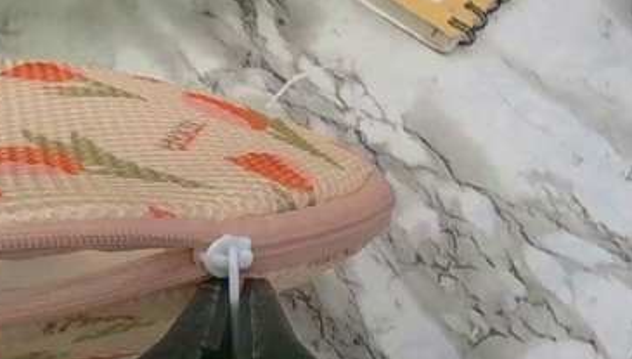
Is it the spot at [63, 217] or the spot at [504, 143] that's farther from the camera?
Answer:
The spot at [504, 143].
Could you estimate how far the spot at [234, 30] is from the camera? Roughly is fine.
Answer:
0.36 m.
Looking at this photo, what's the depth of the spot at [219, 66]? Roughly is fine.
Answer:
0.35 m.
